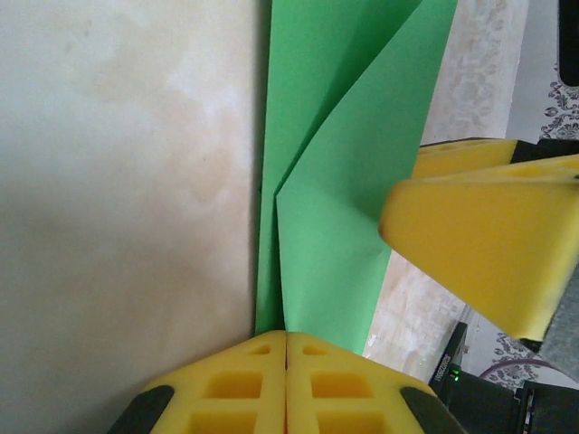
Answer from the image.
- What depth does the camera see the paper at (335, 180) at (centimetres)? Leave out the unit.
= 9.5
- If I'm looking through this camera, how far away is the surface at (240, 376) (centimetres)? Leave out the unit.
= 7.2
- Could you check if the surface at (152, 214) is closer to the camera than 13 centimetres?
= Yes
- How far away does the surface at (348, 389) sit from the point where this was shot (centimetres)? Leave out the unit.
= 7.3
- Depth estimate for the surface at (129, 268), please. I need it in centimetres. Leave out the unit.
= 6.1
- Estimate the distance between the camera and the surface at (534, 60). I need it in centimetres. Leave out the unit.
= 48.4
